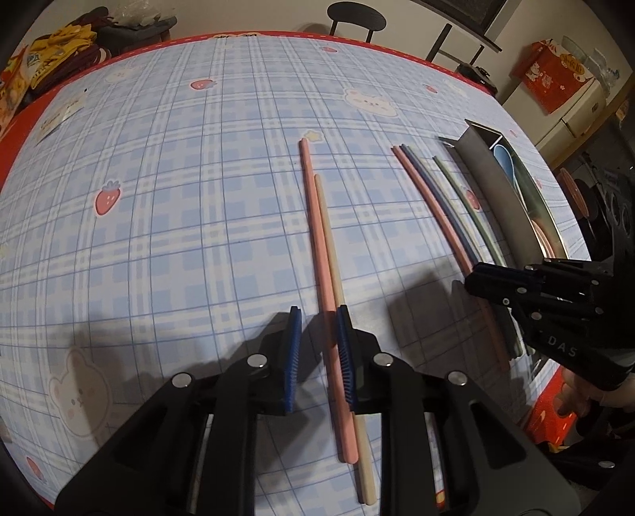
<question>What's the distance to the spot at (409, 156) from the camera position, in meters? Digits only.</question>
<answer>0.205</answer>
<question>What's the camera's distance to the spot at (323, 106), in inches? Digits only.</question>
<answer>8.3</answer>
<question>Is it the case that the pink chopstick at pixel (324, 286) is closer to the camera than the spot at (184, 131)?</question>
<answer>Yep</answer>
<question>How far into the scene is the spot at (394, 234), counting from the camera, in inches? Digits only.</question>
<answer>6.6</answer>
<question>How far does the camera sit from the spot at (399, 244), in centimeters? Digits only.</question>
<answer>16.5</answer>
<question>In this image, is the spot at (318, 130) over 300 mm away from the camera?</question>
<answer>Nope</answer>
